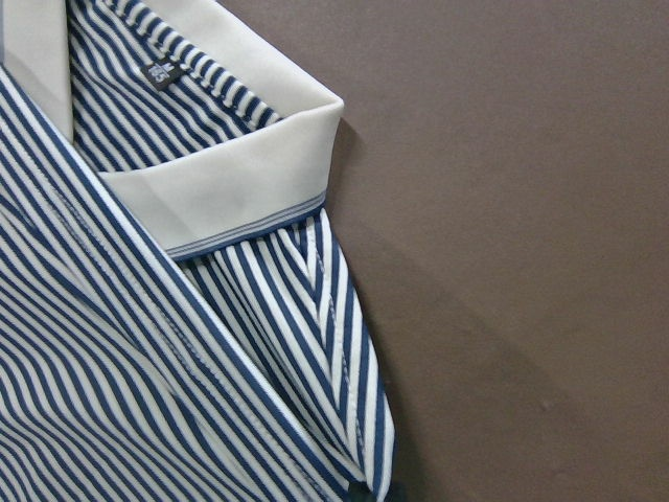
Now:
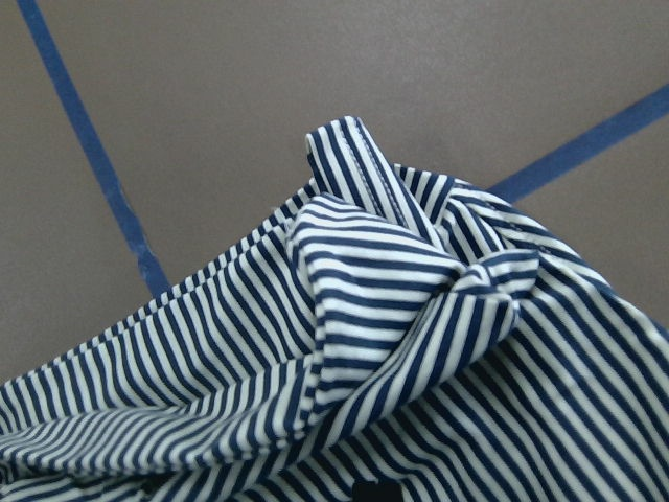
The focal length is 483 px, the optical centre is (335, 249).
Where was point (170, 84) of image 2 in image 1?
out of view
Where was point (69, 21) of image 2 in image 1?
out of view
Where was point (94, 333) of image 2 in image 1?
out of view
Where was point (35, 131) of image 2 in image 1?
out of view
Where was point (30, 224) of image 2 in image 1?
out of view
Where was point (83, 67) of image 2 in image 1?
out of view
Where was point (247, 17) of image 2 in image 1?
out of view
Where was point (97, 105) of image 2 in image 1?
out of view
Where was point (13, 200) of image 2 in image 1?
out of view
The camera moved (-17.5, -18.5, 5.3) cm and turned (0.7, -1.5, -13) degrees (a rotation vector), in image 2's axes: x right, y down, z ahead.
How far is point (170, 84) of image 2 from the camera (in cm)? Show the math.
Same point in image 1: out of view, so can't triangulate
Depth ≈ 23.0 cm
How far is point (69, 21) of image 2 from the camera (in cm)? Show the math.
Same point in image 1: out of view, so can't triangulate
Depth ≈ 24.8 cm
